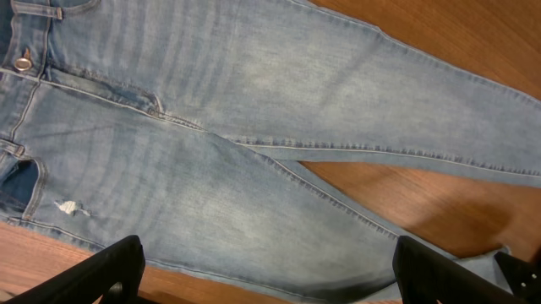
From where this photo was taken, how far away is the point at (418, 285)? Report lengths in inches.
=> Approximately 3.2 in
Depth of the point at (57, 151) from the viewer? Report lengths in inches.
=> Approximately 13.8 in
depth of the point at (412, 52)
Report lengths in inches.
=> Approximately 16.3 in
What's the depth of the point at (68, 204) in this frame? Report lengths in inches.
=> Approximately 14.3 in
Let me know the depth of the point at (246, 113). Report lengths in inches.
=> Approximately 15.3 in
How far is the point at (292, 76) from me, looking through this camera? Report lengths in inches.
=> Approximately 15.4 in
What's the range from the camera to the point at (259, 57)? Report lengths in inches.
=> Approximately 14.9 in
